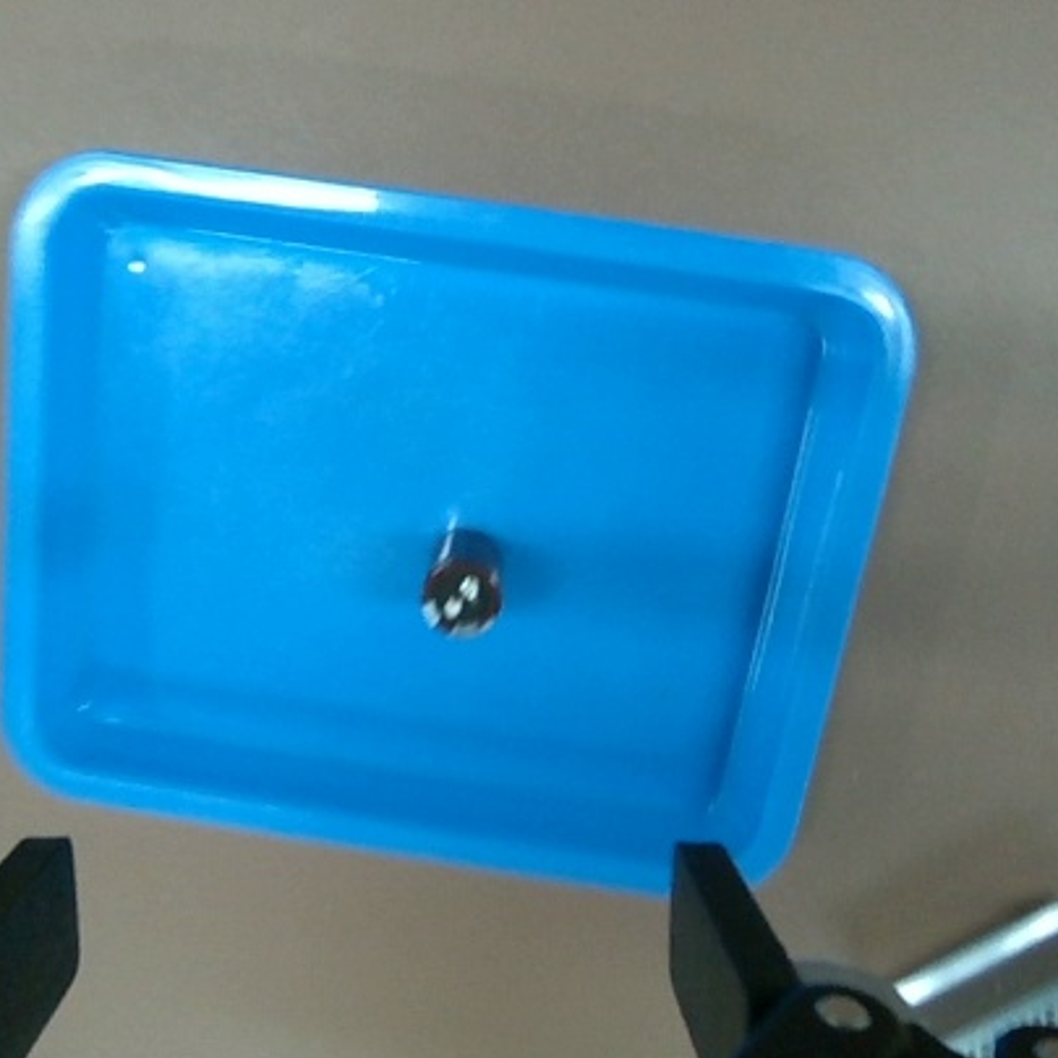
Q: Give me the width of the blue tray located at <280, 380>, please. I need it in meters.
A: 0.336 m
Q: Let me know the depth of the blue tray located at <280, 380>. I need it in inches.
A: 16.0 in
